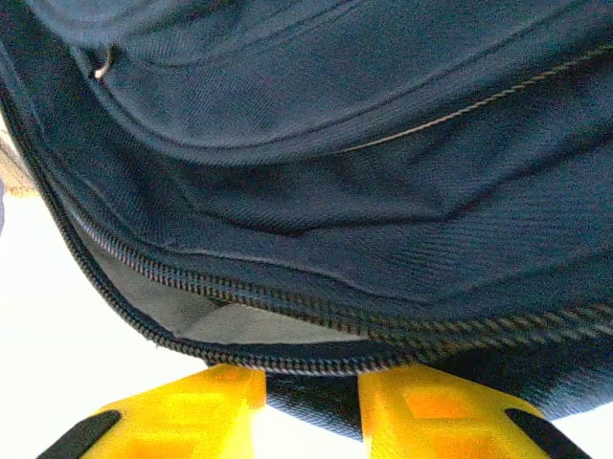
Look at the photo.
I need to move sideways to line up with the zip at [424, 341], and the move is 20 millimetres right.
